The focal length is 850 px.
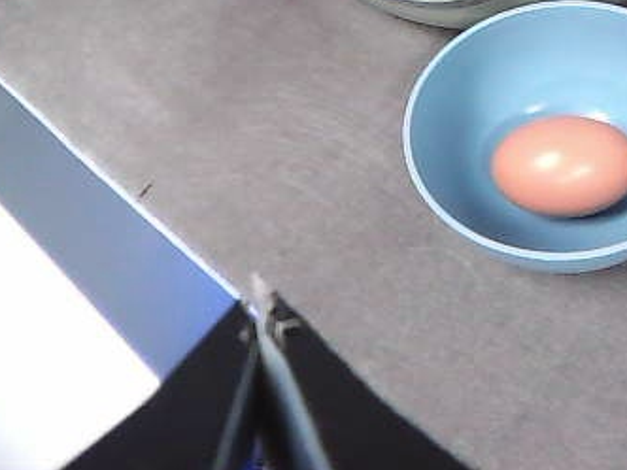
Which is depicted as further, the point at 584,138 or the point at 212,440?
the point at 584,138

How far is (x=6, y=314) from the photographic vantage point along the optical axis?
447 millimetres

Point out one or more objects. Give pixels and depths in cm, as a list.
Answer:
- egg [565,165]: 35.3 cm

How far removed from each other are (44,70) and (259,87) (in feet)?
0.479

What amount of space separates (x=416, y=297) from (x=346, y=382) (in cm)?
28.7

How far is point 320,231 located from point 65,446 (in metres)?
0.158

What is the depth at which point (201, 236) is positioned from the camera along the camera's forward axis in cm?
43.1

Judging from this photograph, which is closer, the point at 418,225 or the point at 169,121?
the point at 418,225

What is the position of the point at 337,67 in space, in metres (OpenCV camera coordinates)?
(0.013, -0.091, 0.454)

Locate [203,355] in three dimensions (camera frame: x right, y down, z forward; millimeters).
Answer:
(-14, 15, 109)

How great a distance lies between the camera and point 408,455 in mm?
88

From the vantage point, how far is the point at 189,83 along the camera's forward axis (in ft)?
1.563

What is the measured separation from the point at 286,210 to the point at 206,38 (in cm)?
13.0

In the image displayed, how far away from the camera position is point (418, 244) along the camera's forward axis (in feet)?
1.306

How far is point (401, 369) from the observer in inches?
14.79

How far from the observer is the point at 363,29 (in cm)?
46.0

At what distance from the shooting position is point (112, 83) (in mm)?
492
